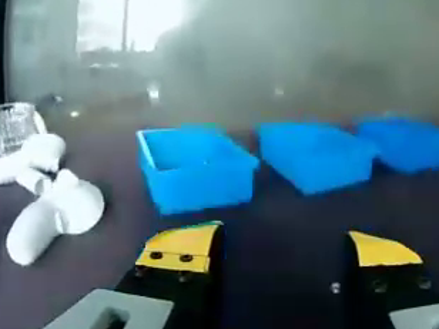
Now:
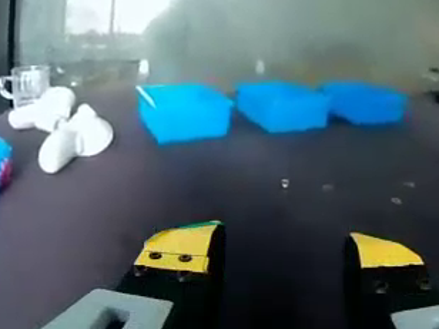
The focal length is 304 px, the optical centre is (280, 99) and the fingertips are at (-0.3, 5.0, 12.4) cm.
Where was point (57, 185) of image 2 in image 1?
[36, 276]
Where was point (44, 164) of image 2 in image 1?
[15, 255]
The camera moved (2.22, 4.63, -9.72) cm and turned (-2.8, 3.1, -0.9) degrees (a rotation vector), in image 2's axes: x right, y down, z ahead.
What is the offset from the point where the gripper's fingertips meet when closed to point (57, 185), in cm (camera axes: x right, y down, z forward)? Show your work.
In image 1: (36, 276)
Lens distortion: too large to triangulate
Depth ≈ 23.2 cm
Right of the camera ≈ -22.2 cm
Down from the camera ≈ 8.6 cm
From the fingertips = (right, down, depth) - fingertips = (-22.2, 8.6, 23.2) - (-0.3, 5.0, 12.4) = (-21.9, 3.6, 10.8) cm
Between the fingers? no
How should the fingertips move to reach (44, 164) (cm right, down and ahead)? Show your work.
In image 1: (15, 255)
Lens distortion: too large to triangulate
Depth ≈ 23.7 cm
Right of the camera ≈ -24.3 cm
Down from the camera ≈ 6.7 cm
From the fingertips = (right, down, depth) - fingertips = (-24.3, 6.7, 23.7) - (-0.3, 5.0, 12.4) = (-24.0, 1.7, 11.3) cm
Between the fingers? no
